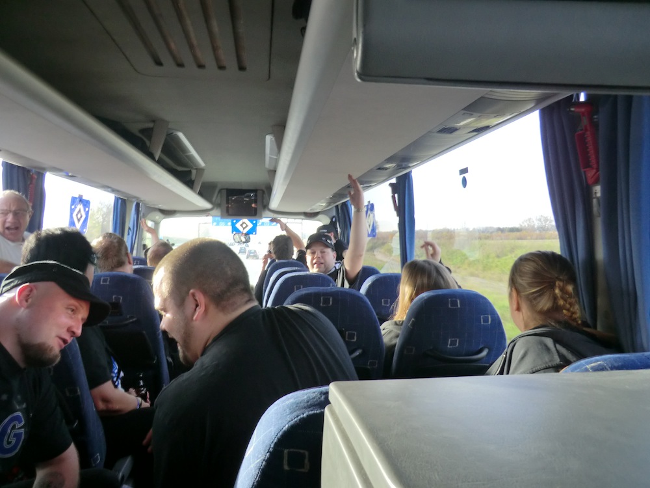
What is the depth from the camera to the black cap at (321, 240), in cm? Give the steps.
Edges: (305, 246), (334, 247)
True size across the line of sight ≈ 18.0 cm
Apparent size = √((334 − 305)² + (247 − 246)²) = 29 px
Focal length ≈ 450 px
Distance from the camera = focal length × true size / apparent size = 450 × 18.0 / 29 = 279.3 cm
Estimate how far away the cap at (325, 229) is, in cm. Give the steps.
Edges: (317, 229), (336, 231)
True size across the line of sight ≈ 18.4 cm
Apparent size = √((336 − 317)² + (231 − 229)²) = 19 px
Distance from the camera = focal length × true size / apparent size = 450 × 18.4 / 19 = 435.8 cm
